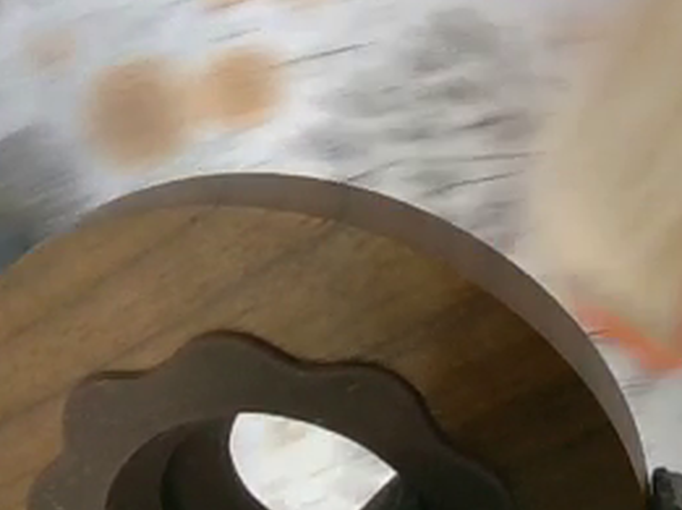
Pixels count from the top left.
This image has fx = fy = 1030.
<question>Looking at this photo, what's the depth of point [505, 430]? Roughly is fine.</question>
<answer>Roughly 125 millimeters.</answer>
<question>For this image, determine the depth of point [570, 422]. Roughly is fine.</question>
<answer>It's roughly 123 millimeters from the lens.</answer>
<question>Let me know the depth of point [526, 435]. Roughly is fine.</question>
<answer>Roughly 125 millimeters from the viewpoint.</answer>
